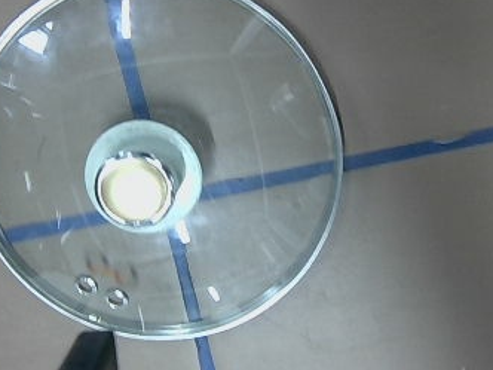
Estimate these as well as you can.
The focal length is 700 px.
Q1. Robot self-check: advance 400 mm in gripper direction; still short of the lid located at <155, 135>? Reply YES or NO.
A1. NO

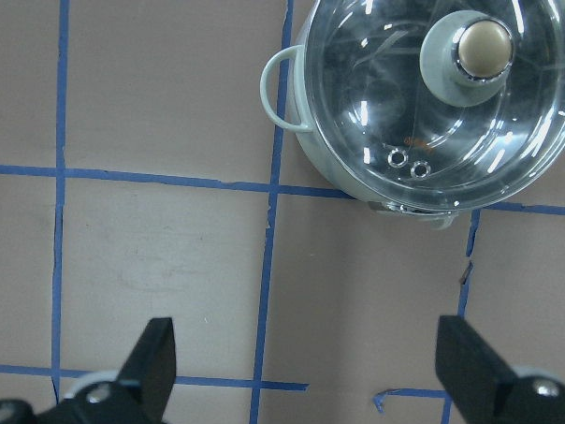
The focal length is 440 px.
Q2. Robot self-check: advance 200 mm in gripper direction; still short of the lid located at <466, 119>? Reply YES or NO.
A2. YES

